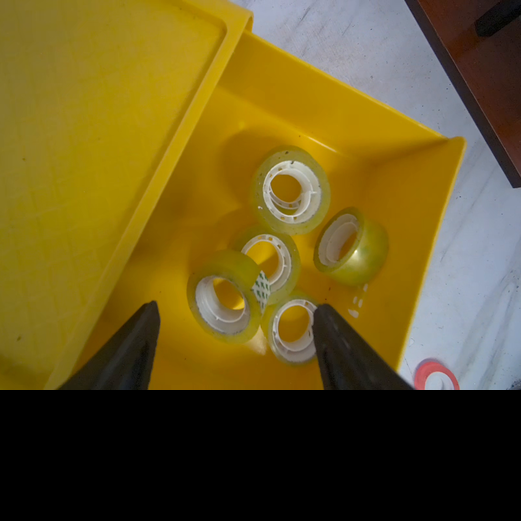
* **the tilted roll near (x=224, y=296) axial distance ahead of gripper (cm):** 4.2
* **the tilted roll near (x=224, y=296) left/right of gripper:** left
